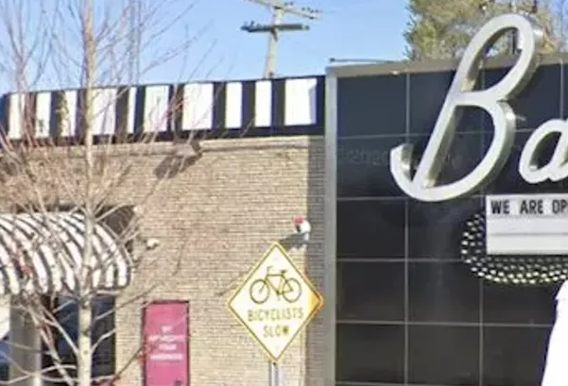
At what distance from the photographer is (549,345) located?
20.0m

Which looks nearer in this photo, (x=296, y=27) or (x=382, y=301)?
(x=382, y=301)

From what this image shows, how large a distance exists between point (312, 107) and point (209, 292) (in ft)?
11.3

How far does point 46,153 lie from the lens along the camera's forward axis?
1402cm

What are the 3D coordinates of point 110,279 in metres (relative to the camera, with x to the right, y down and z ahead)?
(-1.96, 0.98, 17.42)

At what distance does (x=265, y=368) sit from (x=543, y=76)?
21.1 feet

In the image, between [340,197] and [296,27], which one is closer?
[340,197]

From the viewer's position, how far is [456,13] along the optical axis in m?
58.2

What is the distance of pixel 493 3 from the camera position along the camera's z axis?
178ft

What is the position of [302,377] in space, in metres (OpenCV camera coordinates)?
(0.29, 2.80, 23.27)

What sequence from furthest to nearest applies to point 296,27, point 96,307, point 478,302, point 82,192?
1. point 296,27
2. point 96,307
3. point 478,302
4. point 82,192

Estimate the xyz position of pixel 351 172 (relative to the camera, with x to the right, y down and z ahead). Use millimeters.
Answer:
(1012, -313, 22882)

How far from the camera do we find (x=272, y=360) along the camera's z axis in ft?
37.5

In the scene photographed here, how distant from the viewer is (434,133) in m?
21.8

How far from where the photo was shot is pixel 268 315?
11.8 meters

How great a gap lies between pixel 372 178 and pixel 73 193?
9.57m

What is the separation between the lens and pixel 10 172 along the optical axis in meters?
15.0

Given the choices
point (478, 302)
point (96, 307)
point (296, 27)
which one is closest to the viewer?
point (478, 302)

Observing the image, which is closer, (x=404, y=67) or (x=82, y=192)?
(x=82, y=192)

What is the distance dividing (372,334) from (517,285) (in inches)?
98.0

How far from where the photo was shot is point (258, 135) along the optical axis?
2390cm

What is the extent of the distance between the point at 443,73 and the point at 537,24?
1642mm

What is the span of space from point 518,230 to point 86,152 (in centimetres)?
946
